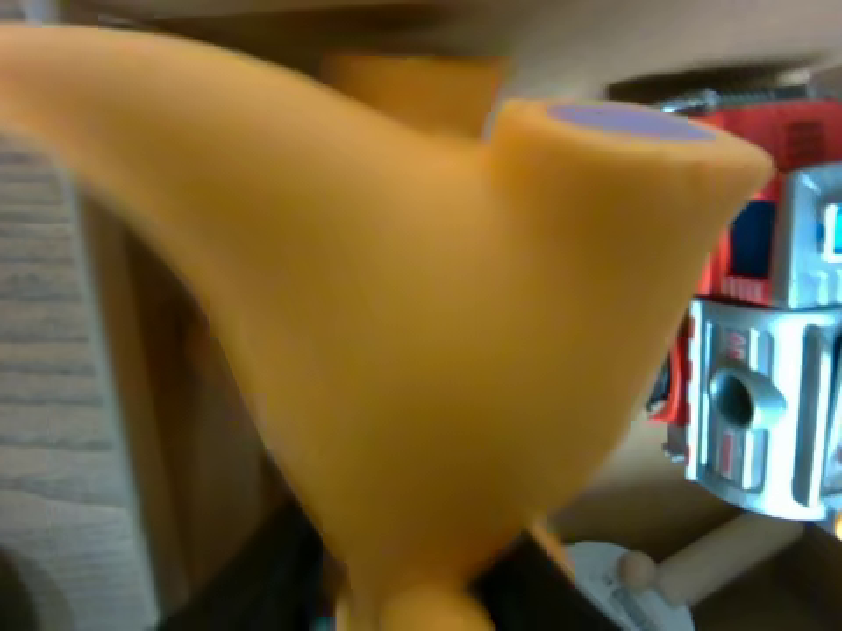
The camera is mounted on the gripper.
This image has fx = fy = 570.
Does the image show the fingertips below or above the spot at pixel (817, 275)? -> below
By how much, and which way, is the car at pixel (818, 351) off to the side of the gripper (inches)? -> 3.6 to the right
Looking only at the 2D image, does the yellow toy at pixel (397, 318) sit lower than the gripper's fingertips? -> no
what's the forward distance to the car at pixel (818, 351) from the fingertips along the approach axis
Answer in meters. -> 0.031
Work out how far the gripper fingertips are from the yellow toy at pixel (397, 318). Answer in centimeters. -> 4.2
